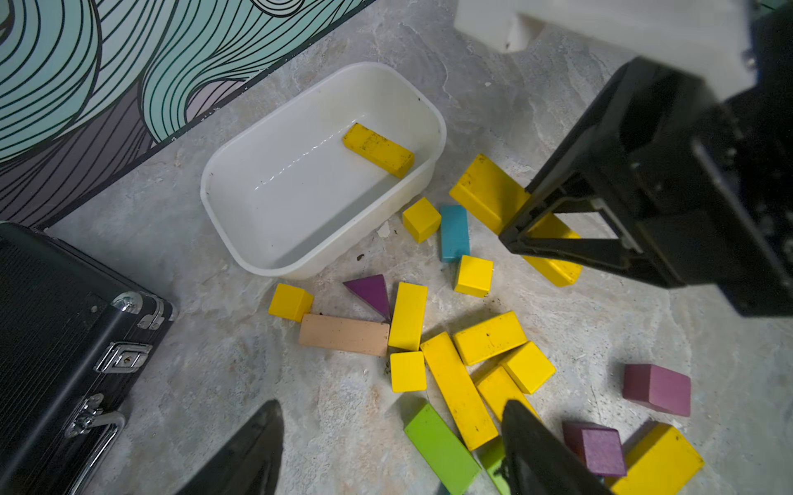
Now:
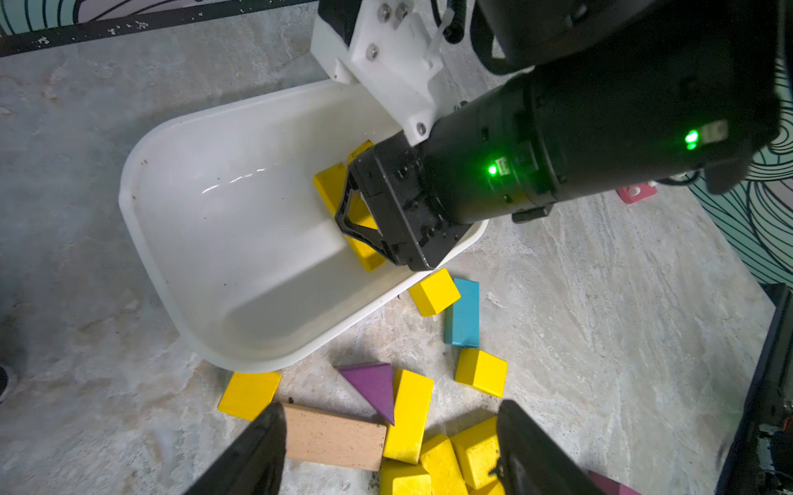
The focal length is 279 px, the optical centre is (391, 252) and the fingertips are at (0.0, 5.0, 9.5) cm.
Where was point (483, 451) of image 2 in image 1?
[474, 335]
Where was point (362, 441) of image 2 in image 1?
[370, 334]
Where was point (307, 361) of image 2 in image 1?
[329, 287]
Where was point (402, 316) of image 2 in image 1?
[400, 246]
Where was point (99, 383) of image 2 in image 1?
[213, 311]
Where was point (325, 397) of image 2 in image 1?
[345, 311]
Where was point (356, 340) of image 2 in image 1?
[364, 269]
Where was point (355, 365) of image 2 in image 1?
[359, 280]
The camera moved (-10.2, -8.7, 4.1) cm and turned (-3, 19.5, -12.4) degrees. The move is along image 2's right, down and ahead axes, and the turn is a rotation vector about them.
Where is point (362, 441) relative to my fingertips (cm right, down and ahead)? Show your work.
In image 1: (370, 334)
Lens distortion: small
Without the rotation = (370, 334) rotated by (3, -19.5, 12.4) degrees = (252, 308)
Disparity in y = 308 - 441 = -133 px
Pixels from centre = 308 - 252 = 56 px
Depth = (focal length * move down - pixels from centre * move ahead) / disparity = (279 * (-8.7) - 56 * 4.1) / (-133) = (-2427.3 - 229.6) / (-133) = -2656.9 / (-133) = 20.0 cm
Right of the camera: about -2.1 cm
Down from the camera: about 12.7 cm
From the fingertips = (right, down, depth) - fingertips = (-2.1, 12.7, 20.0) - (0.0, 5.0, 9.5) = (-2.1, 7.7, 10.5) cm
Between the fingers? no
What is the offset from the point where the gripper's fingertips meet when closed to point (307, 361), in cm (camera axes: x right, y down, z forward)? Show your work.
In image 1: (329, 287)
Lens distortion: small
Without the rotation = (329, 287) rotated by (3, -19.5, 12.4) degrees = (212, 249)
Disparity in y = 249 - 361 = -112 px
Pixels from centre = 249 - 252 = -3 px
Depth = (focal length * move down - pixels from centre * move ahead) / disparity = (279 * (-8.7) - (-3) * 4.1) / (-112) = (-2427.3 - (-12.3)) / (-112) = -2415 / (-112) = 21.6 cm
Right of the camera: about -6.5 cm
Down from the camera: about 7.9 cm
From the fingertips = (right, down, depth) - fingertips = (-6.5, 7.9, 21.6) - (0.0, 5.0, 9.5) = (-6.5, 2.9, 12.1) cm
Between the fingers? no
